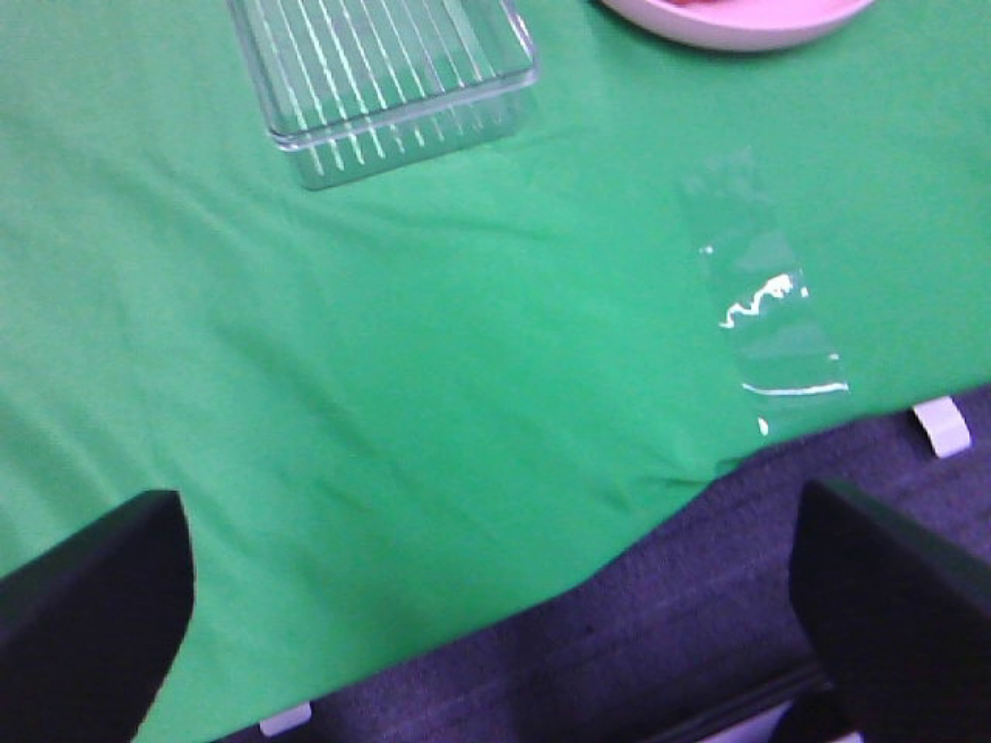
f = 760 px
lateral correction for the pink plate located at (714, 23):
Right
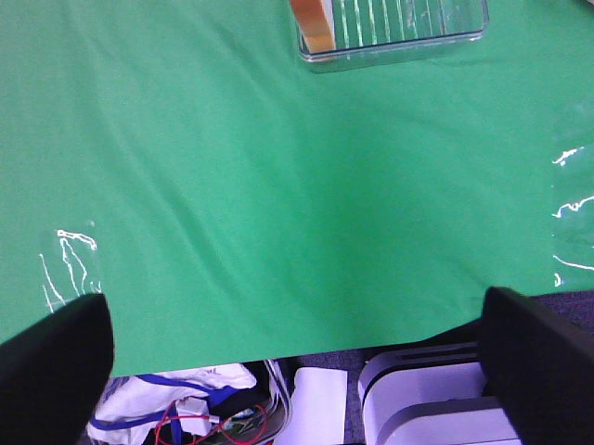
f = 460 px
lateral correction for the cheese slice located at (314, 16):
Right
